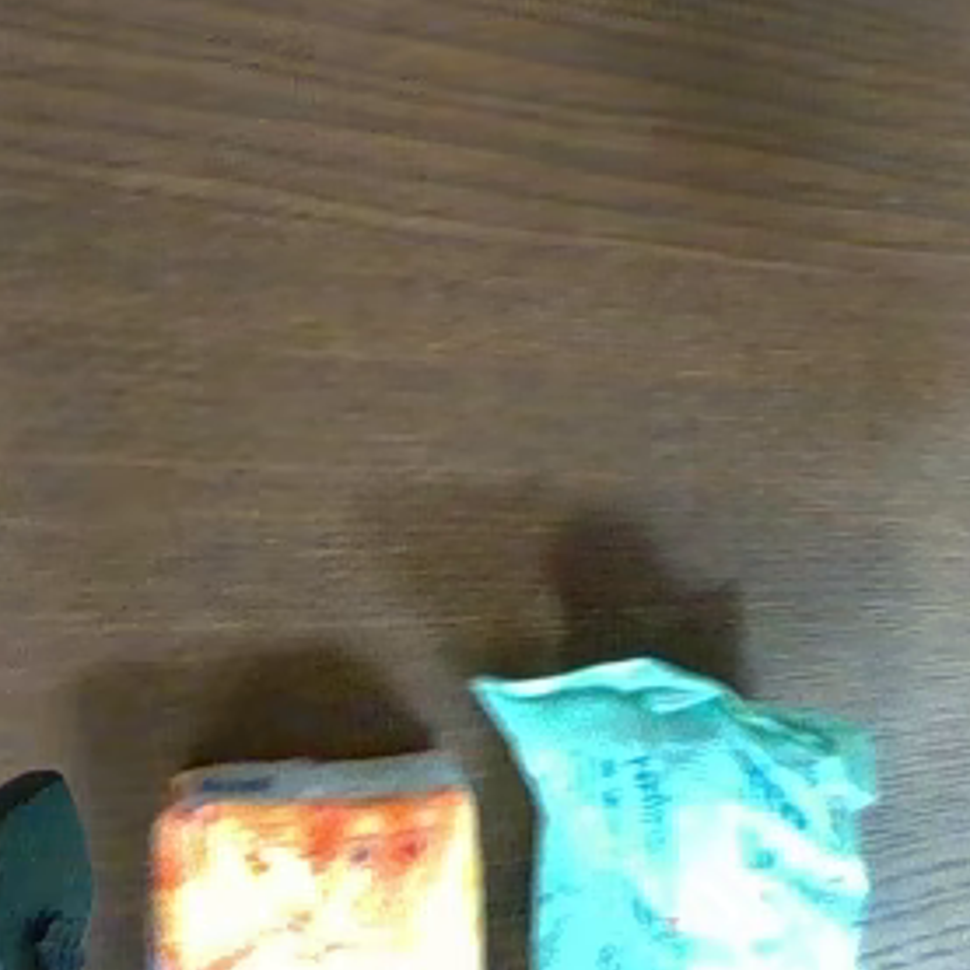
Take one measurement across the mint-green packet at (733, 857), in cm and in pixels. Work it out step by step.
Real size: about 5.9 cm
Edges: (541, 857), (859, 857)
Apparent size = 859 - 541 = 318 px
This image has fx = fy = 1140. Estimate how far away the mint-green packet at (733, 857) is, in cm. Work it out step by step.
Distance = focal length * real size / apparent size = 1140 * 5.9 / 318 = 21.2 cm
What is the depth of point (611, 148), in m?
0.223
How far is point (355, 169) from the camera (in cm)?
20.8
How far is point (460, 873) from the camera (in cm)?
19.8
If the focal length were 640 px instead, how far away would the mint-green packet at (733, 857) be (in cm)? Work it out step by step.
Distance = focal length * real size / apparent size = 640 * 5.9 / 318 = 11.9 cm
